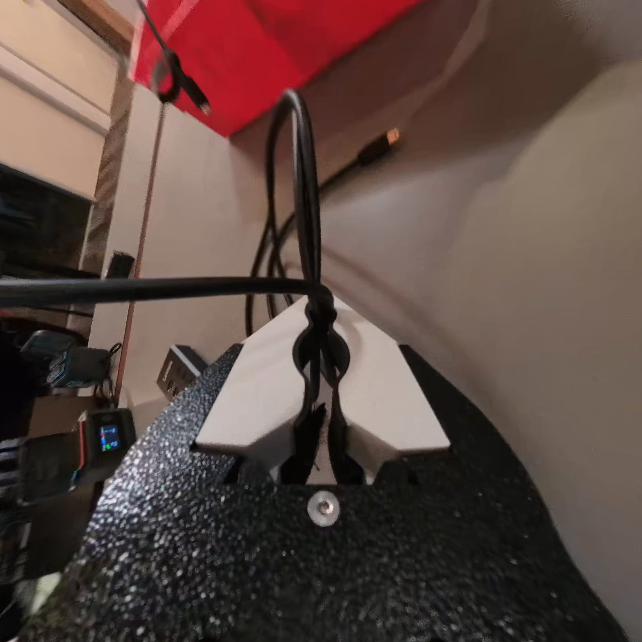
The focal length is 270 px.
**Camera-to-point (560, 379) range (cm)? Digits only.**
12.9

**Range to point (221, 185) (cm)? Digits only.**
33.4

**Depth to point (186, 9), please. Answer in cm. Digits only.**
20.5

**delta depth point (80, 162) vs point (68, 381) (cm)? Digits only.**
282.2

